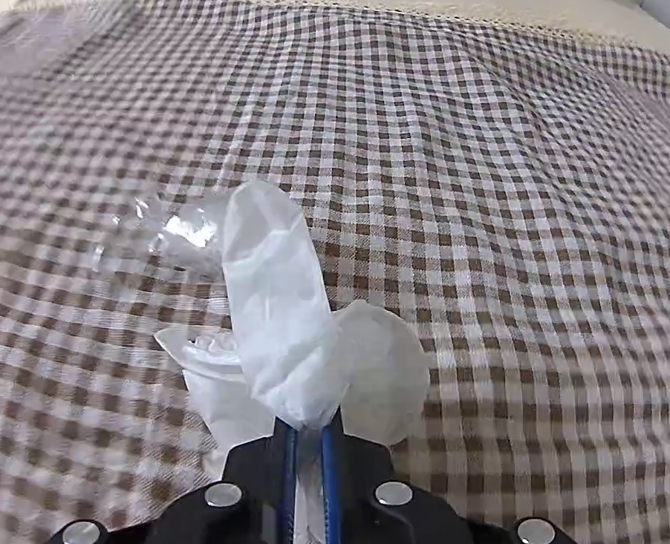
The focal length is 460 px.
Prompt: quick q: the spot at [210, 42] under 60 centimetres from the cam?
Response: Yes.

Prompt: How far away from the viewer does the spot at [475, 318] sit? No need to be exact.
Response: Around 18 centimetres.

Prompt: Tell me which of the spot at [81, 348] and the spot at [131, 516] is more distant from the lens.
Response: The spot at [81, 348], by depth.

